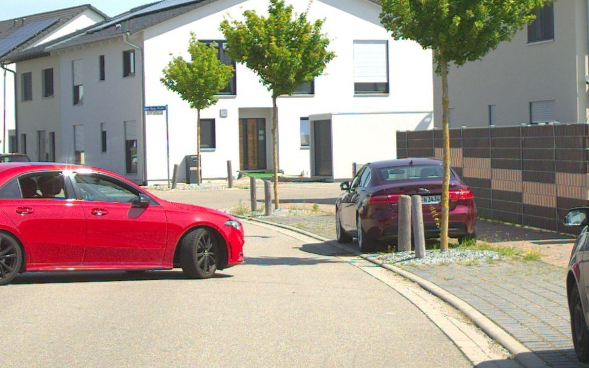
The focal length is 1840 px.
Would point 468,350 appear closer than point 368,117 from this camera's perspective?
Yes

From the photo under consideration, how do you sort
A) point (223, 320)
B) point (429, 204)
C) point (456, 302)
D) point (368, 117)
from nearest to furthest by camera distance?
point (223, 320)
point (456, 302)
point (429, 204)
point (368, 117)

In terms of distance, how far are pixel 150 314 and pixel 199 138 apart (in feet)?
181

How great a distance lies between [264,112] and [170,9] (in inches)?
326

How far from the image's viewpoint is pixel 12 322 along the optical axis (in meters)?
16.3

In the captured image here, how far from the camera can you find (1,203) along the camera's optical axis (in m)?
21.0

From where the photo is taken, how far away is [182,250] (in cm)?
2217

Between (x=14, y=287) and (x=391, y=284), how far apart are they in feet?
14.4

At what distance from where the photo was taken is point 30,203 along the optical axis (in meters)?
21.2

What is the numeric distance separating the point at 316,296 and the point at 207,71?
146 ft

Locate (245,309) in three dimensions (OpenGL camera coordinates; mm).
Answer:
(-471, -1209, -17884)

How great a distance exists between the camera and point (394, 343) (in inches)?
573

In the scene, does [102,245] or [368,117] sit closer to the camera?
[102,245]

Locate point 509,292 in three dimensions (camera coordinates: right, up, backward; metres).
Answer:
(2.28, -1.14, -19.46)

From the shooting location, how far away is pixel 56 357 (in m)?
13.4

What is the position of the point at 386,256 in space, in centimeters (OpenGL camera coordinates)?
(136, -107, -2730)

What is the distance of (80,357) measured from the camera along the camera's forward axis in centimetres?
1341

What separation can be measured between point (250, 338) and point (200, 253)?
24.8 feet

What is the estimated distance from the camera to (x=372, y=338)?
15.0m

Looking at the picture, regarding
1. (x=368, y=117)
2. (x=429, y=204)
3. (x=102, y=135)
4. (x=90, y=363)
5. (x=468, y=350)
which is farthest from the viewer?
(x=102, y=135)

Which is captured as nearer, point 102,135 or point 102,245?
point 102,245

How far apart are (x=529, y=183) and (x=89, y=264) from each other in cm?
1455

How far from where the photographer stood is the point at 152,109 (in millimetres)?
72424
